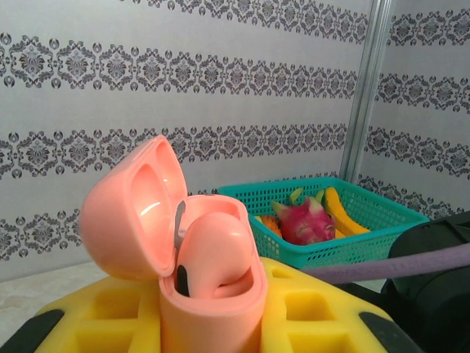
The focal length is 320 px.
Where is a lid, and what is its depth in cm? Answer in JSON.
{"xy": [128, 211], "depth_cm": 5.2}
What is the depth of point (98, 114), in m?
0.518
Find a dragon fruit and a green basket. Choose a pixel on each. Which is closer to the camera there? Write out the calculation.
Dragon fruit: pixel (306, 225), depth: about 59.5 cm
Green basket: pixel (387, 218), depth: about 68.1 cm
Compare the depths: 59.5 < 68.1
Closer: dragon fruit
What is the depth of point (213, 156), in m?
0.662
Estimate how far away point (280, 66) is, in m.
0.689
